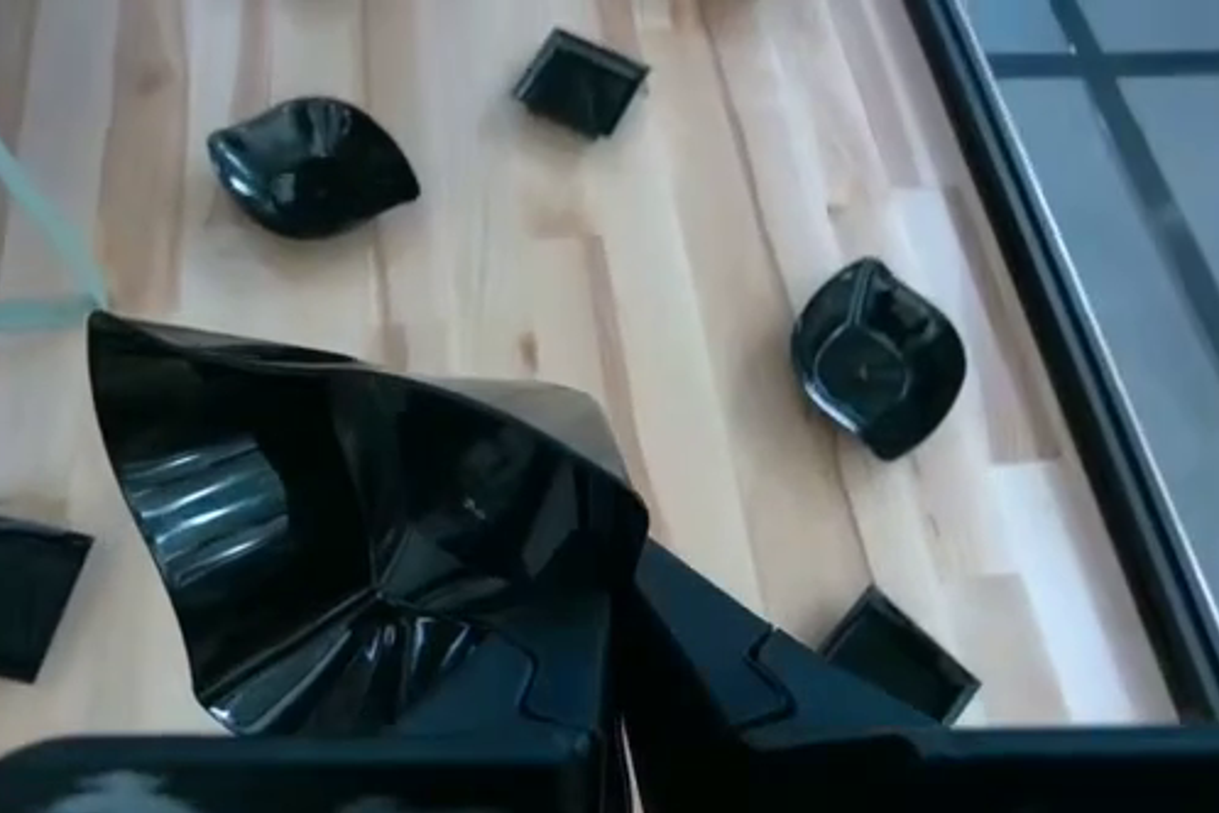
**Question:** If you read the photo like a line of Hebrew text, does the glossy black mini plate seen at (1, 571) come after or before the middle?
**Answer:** After.

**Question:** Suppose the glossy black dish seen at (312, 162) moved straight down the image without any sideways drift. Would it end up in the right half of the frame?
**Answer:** No.

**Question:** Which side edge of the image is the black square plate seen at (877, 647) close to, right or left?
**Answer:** Right.

